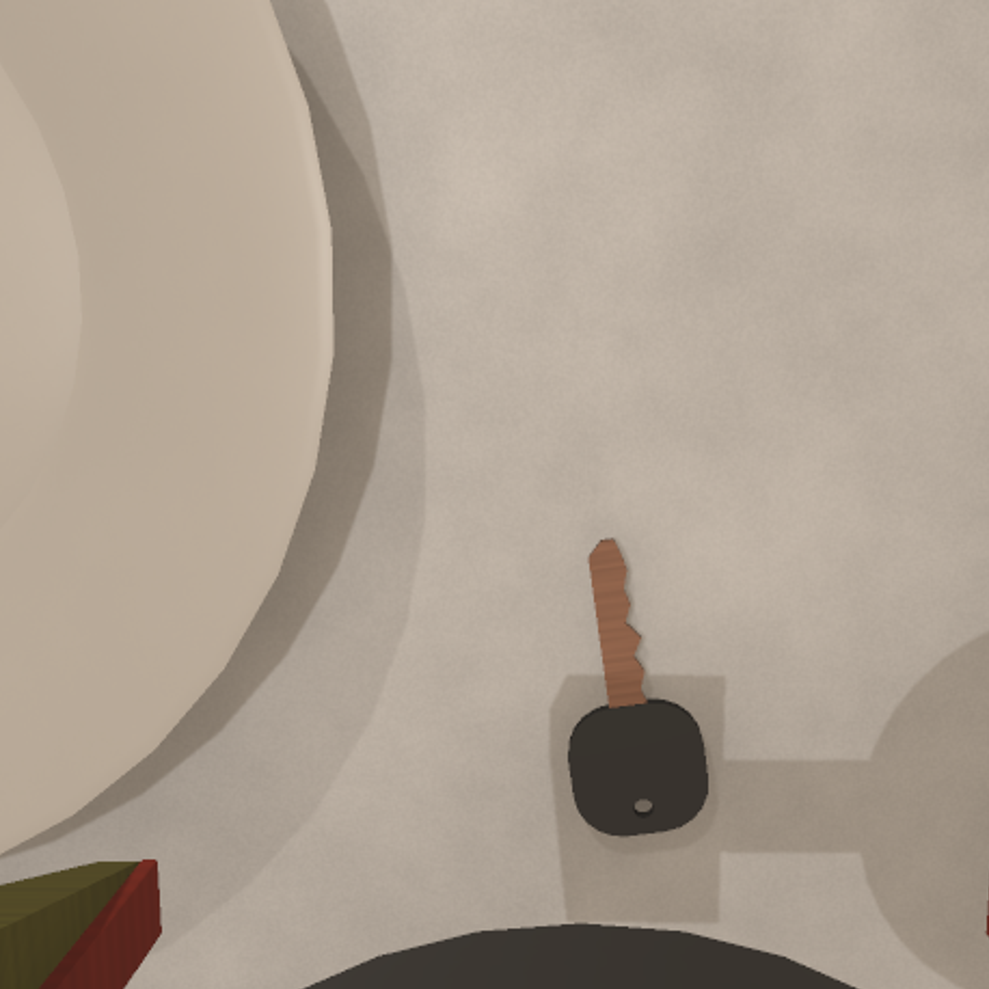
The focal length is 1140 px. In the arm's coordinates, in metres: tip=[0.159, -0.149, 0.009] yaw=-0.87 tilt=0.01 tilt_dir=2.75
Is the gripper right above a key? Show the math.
Key: at (631, 730)
Going straight down, the gripper lands at: (582, 627)
Offset right in the picture ~ 0.010 m
Offset up in the picture ~ -0.020 m
Picture right, in the arm's axes = (cos(yaw), sin(yaw)) = (cos(-0.87), sin(-0.87)) = (0.645, -0.764)
Picture up, in the arm's axes = (-sin(yaw), cos(yaw)) = (0.764, 0.645)
Move = offset right * picture right + offset up * picture up = 0.010 * (0.645, -0.764) + (-0.020) * (0.764, 0.645) = (-0.009, -0.021) m
New position = tip + move = (0.159, -0.149) + (-0.009, -0.021) = (0.150, -0.170) m
Length of the move = sqrt((-0.009)**2 + (-0.021)**2) = 0.023 m
Lined up (within 0.02 m)? 0.023 >= 0.02, so no
